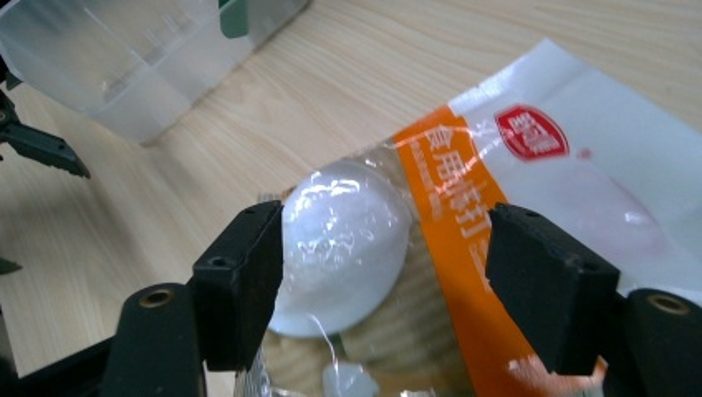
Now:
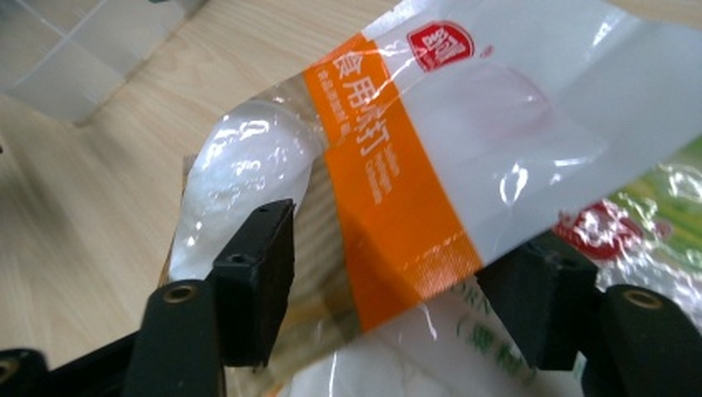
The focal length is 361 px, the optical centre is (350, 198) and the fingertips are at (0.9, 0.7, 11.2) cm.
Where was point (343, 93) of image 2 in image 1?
[432, 164]
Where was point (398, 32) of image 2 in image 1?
[485, 111]
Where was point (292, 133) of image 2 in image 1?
[382, 196]
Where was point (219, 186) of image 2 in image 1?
[309, 238]
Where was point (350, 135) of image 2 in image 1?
[447, 213]
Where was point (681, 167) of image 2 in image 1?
out of view
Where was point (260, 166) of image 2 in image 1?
[349, 224]
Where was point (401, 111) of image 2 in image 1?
[501, 199]
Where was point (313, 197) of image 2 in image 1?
[412, 268]
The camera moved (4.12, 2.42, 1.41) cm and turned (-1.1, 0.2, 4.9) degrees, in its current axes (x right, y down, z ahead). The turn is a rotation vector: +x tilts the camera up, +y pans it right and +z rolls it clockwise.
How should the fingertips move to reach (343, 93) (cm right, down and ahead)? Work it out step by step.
In image 1: (432, 164)
Lens distortion: small
With the camera's turn undone = (432, 164) rotated by (1.1, -0.2, -4.9) degrees = (427, 150)
Shift in x = 427 − 343 = 84 px
Pixels from centre = 427 − 350 = 77 px
Depth = (focal length × move right − pixels from centre × move ahead) / shift = (361 × 4.12 − 77 × 1.41) / 84 = (1487.32 − 108.57) / 84 = 1378.75 / 84 = 16.4 cm
Right of the camera = (x − centre x) × depth / focal length = (343 − 350) × 16.4 / 361 = -0.3 cm
Down from the camera = (y − centre y) × depth / focal length = (93 − 198) × 16.4 / 361 = -4.8 cm
Offset = (right, down, depth) − fingertips = (-0.3, -4.8, 16.4) − (0.9, 0.7, 11.2) = (-1.2, -5.5, 5.2) cm
Is that point where the fingertips would close? no
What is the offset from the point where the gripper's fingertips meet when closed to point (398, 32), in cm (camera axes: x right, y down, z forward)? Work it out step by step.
In image 1: (485, 111)
Lens distortion: small
With the camera's turn undone = (485, 111) rotated by (1.1, -0.2, -4.9) degrees = (476, 93)
Shift in x = 476 − 398 = 78 px
Pixels from centre = 476 − 350 = 126 px
Depth = (focal length × move right − pixels from centre × move ahead) / shift = (361 × 4.12 − 126 × 1.41) / 78 = (1487.32 − 177.66) / 78 = 1309.66 / 78 = 16.8 cm
Right of the camera = (x − centre x) × depth / focal length = (398 − 350) × 16.8 / 361 = 2.2 cm
Down from the camera = (y − centre y) × depth / focal length = (32 − 198) × 16.8 / 361 = -7.7 cm
Offset = (right, down, depth) − fingertips = (2.2, -7.7, 16.8) − (0.9, 0.7, 11.2) = (1.3, -8.4, 5.6) cm
Is that point where the fingertips would close? no
